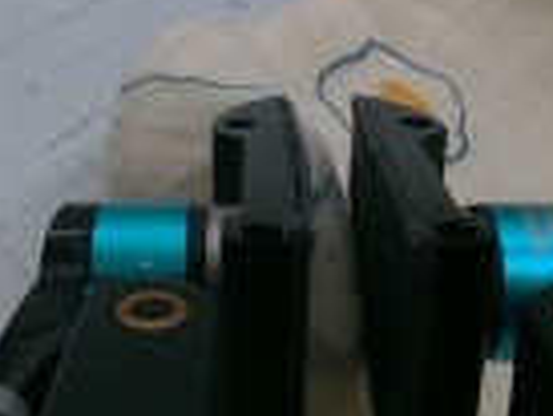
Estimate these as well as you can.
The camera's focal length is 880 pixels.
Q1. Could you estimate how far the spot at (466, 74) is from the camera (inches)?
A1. 6.4 in from the camera.

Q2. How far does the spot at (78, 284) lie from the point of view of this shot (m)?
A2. That's 0.081 m.

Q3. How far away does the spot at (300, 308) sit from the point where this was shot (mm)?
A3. The spot at (300, 308) sits about 81 mm away.

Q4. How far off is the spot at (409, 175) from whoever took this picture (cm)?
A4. 9.0 cm, roughly.

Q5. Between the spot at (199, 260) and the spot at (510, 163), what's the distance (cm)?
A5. Somewhere around 8.0 cm.

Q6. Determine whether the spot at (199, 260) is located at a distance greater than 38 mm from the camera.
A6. Yes

